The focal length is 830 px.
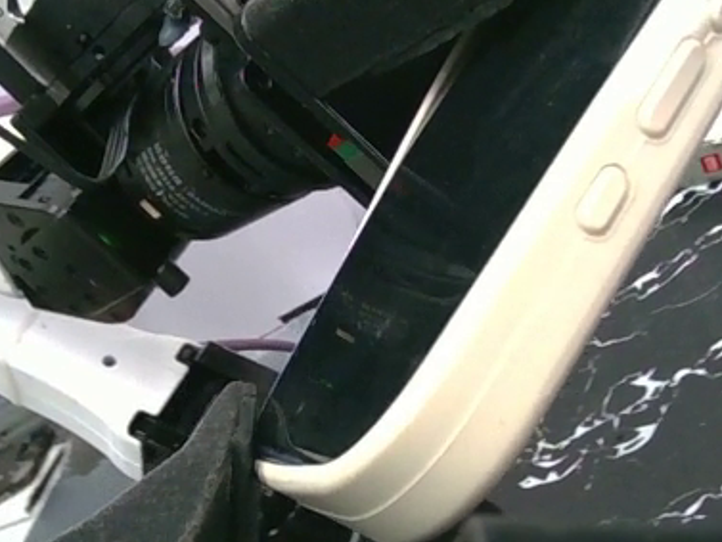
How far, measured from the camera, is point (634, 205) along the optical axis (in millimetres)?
98

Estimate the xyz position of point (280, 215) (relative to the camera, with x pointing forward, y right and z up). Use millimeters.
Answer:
(699, -67, 46)

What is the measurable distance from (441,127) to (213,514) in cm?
7.1

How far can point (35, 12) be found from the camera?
22.7 cm

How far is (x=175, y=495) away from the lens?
0.093m

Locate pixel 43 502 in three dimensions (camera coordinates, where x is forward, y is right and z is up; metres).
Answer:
(0.765, -0.297, -0.216)

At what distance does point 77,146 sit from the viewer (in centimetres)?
27.1

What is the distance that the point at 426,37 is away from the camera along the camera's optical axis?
0.140 meters

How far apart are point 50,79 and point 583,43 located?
0.178 metres

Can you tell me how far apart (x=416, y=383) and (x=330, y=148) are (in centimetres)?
9.5

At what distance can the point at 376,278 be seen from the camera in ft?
0.393

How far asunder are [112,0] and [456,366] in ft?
0.585

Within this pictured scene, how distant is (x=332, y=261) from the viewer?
0.722 metres

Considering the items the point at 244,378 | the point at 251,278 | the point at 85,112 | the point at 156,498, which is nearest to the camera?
the point at 156,498

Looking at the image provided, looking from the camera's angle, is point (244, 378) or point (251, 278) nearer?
point (244, 378)

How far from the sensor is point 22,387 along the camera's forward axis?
1.405ft

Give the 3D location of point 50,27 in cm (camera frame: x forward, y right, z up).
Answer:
(22.9, -8.4, 6.6)

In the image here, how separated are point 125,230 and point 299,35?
14.4cm

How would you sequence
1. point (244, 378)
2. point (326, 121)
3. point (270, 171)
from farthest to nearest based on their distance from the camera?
point (244, 378), point (270, 171), point (326, 121)

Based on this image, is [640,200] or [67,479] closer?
[640,200]

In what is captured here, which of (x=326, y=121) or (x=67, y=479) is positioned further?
(x=67, y=479)

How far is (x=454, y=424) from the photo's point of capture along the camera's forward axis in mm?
92
